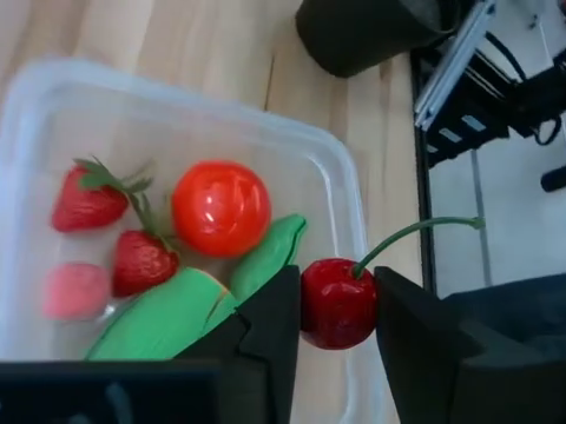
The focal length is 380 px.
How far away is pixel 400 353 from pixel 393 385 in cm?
1.1

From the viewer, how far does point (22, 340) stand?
20.5 centimetres

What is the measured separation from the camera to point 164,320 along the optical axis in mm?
195

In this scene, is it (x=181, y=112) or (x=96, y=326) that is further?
(x=181, y=112)

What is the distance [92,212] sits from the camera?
0.214 m

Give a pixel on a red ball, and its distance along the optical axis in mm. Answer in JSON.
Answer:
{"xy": [222, 209], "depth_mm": 222}

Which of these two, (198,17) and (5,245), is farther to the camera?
(198,17)

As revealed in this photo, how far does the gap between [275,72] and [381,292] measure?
1.018 ft

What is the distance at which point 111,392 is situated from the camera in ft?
0.117

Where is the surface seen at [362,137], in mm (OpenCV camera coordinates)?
(85, -80, 406)

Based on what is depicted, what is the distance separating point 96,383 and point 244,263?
0.206 m

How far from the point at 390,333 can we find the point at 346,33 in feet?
1.050

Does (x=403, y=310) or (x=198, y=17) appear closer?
(x=403, y=310)

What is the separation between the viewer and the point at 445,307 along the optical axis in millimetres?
76

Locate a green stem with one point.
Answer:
(401, 233)

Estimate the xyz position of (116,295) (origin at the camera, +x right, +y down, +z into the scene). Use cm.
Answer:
(-9.4, 4.7, 21.9)

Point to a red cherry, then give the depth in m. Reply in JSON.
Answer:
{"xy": [337, 303], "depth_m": 0.095}

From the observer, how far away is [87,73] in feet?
0.804

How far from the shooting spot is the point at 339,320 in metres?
0.096

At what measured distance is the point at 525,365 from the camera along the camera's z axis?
0.140 feet
